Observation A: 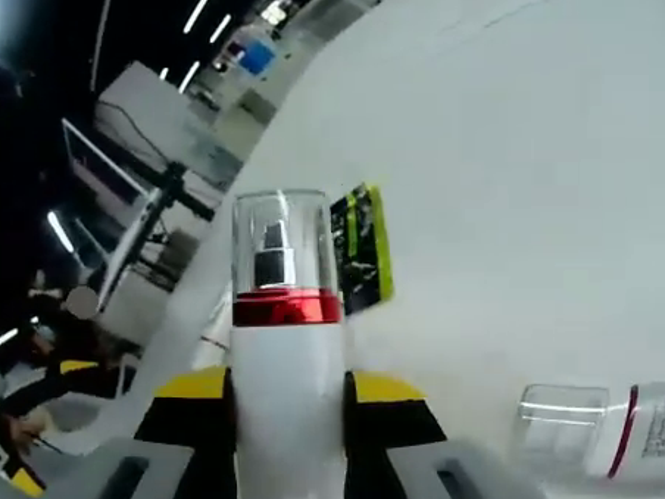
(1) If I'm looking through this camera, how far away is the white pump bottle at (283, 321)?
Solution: 94 mm
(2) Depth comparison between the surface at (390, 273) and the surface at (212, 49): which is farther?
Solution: the surface at (212, 49)
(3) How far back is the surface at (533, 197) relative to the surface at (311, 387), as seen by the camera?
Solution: 51 mm
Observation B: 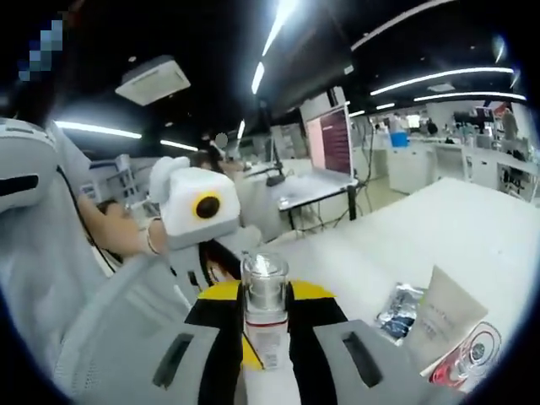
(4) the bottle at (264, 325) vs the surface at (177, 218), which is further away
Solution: the surface at (177, 218)
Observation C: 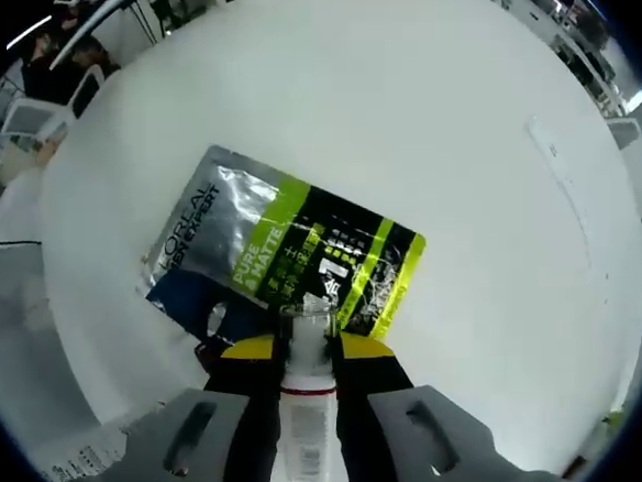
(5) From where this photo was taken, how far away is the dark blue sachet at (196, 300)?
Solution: 125 mm
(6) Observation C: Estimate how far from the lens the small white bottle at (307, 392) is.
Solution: 91 mm
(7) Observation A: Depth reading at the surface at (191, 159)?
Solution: 3942 mm
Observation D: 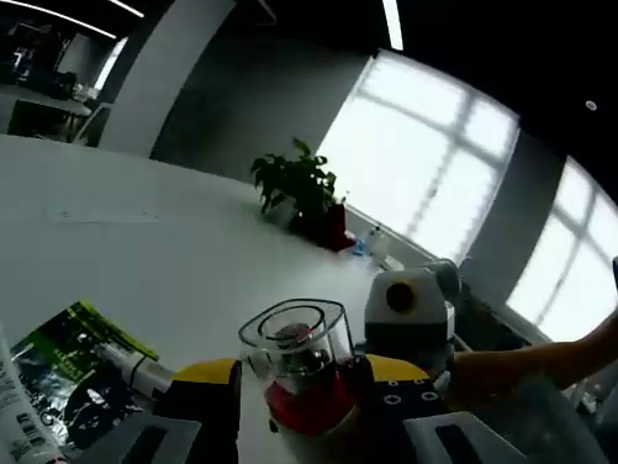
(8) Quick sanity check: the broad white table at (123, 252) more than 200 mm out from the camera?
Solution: yes
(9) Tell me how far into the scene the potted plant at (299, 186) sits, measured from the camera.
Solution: 1018 mm
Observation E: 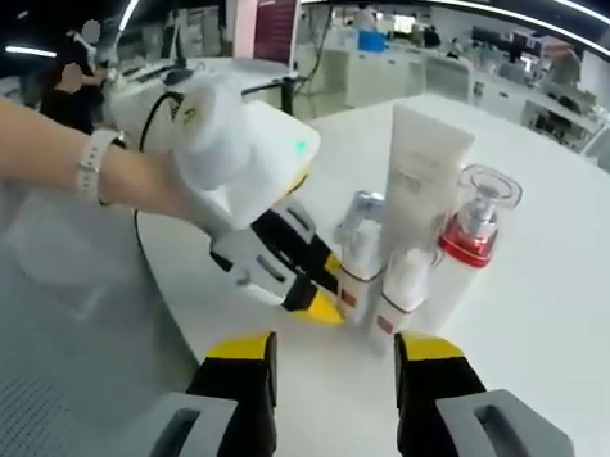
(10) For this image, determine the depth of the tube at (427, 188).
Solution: 160 mm
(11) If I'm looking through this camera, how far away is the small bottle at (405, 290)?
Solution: 158 mm
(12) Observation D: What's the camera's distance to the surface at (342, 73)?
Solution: 2467 mm
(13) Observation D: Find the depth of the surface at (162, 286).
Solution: 328 mm
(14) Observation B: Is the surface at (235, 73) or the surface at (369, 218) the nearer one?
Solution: the surface at (369, 218)
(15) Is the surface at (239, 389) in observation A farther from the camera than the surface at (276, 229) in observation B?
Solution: no
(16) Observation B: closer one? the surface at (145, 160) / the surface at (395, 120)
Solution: the surface at (395, 120)
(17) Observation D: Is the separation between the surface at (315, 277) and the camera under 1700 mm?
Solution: yes
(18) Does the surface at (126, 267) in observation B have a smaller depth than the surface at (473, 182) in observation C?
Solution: no
